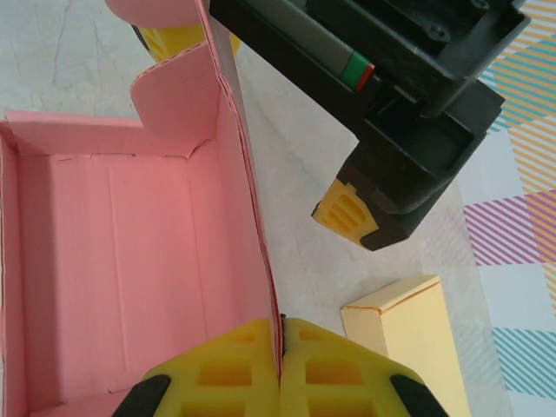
<question>What distance separates point (131, 169) from the camera? Use a full sentence.</question>
<answer>Point (131, 169) is at a depth of 21.7 centimetres.</answer>
<question>So is point (119, 141) further from the camera than 31 centimetres, would you say? (yes/no)</question>
<answer>No.</answer>
<question>Distance of point (537, 126) relative to point (123, 314)? Use a full sentence.</question>
<answer>A string stretched from point (123, 314) to point (537, 126) would measure 48.9 centimetres.</answer>
<question>Estimate depth: point (205, 72). Use a full sentence.</question>
<answer>Point (205, 72) appears at a camera distance of 15.2 centimetres.</answer>
